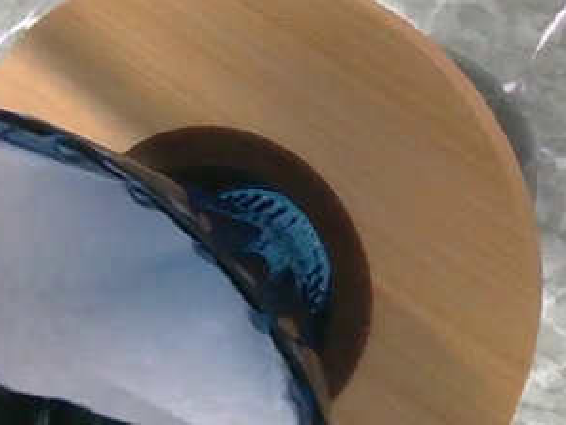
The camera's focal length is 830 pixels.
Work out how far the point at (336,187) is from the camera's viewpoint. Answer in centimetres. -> 15 centimetres
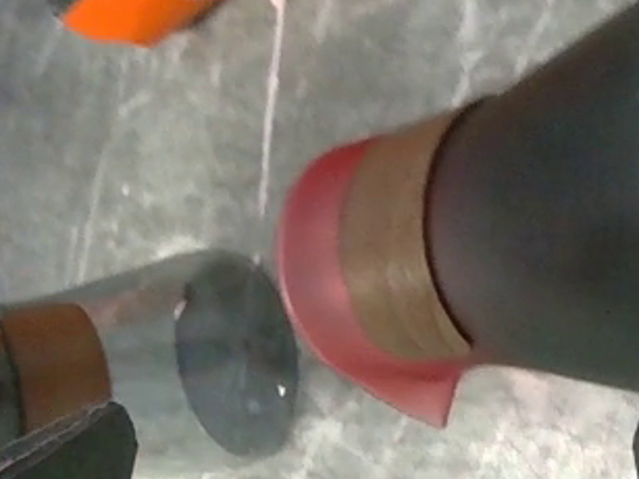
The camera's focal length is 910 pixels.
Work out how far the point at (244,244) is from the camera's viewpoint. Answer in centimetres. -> 37 centimetres
